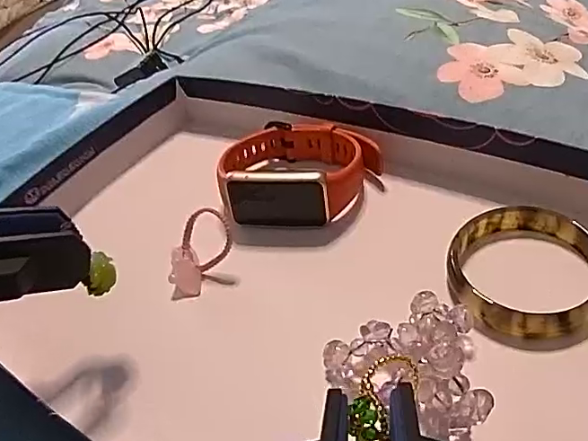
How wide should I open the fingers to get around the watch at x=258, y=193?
Something like 2.4 inches.

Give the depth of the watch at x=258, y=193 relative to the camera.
The depth is 8.7 inches.

